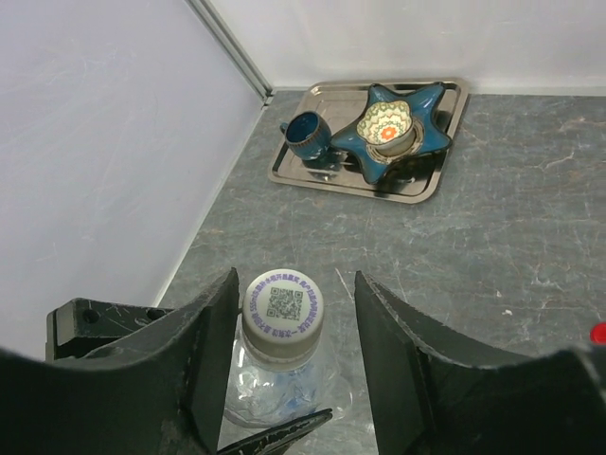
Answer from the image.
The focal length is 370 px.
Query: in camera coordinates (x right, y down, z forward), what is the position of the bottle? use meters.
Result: -0.007, 0.043, 0.130
